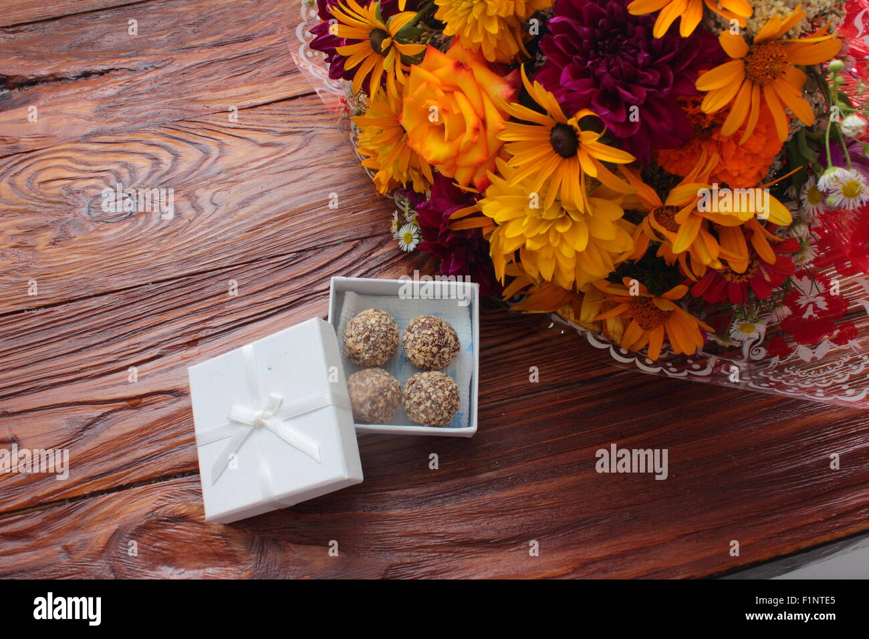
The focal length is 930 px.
the yellow daisy seen at <557, 150> max extent - 66 mm
the orange rose seen at <457, 113> ↔ the gift box lid seen at <273, 422> distance - 181 mm
the yellow daisy seen at <557, 150> / the chocolate truffle seen at <430, 343> distance - 137 mm
